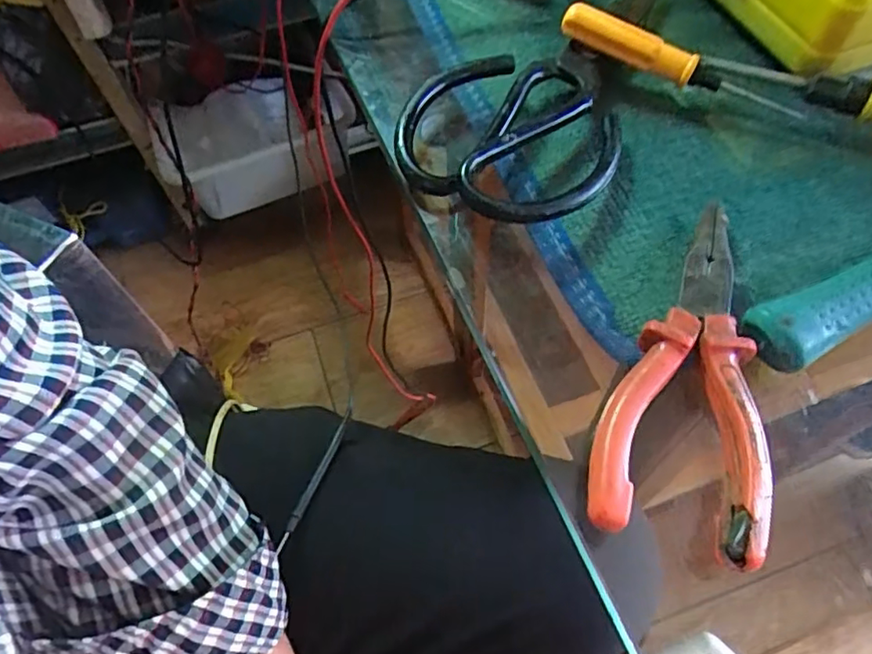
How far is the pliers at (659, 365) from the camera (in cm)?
20.7
